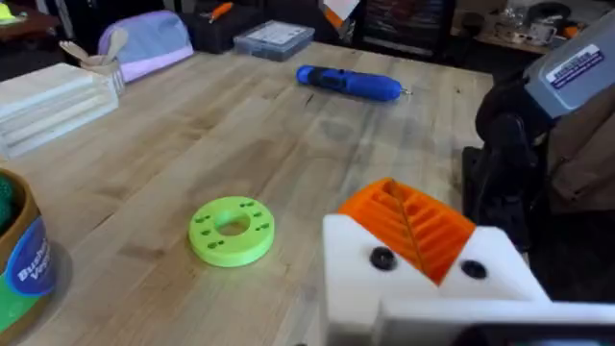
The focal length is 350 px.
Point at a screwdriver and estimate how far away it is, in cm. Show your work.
Pixel: (348, 83)
Endpoints: (296, 74), (401, 91)
Size in the image = √((401 - 296)² + (91 - 74)²) = 106 px
Physical size ≈ 20.6 cm
Distance = focal length × physical size / size in the image = 350 × 20.6 / 106 = 68.0 cm
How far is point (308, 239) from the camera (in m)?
0.381
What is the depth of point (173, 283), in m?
0.328
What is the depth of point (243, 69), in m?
0.754
